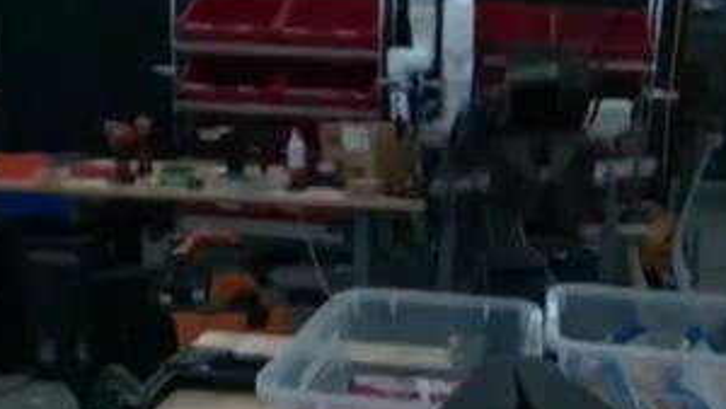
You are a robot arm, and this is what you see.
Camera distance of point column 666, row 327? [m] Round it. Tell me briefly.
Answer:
Point column 666, row 327 sits about 0.7 meters away.
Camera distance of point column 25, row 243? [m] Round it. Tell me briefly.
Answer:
Point column 25, row 243 sits about 3.1 meters away.
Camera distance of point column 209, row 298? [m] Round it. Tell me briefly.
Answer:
Point column 209, row 298 sits about 2.7 meters away.
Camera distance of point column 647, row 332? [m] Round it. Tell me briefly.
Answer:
Point column 647, row 332 sits about 0.7 meters away.
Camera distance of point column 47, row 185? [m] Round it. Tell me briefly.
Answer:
Point column 47, row 185 sits about 3.3 meters away.
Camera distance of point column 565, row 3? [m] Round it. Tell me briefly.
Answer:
Point column 565, row 3 sits about 4.7 meters away.
